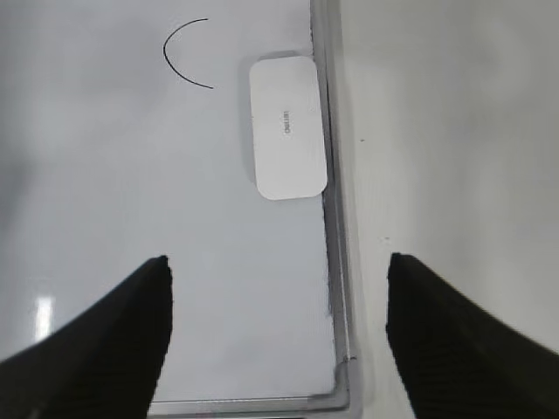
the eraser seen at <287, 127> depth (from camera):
370 mm
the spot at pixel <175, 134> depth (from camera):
407 mm
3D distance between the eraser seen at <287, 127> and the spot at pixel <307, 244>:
104 mm
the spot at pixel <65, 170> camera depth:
407 mm
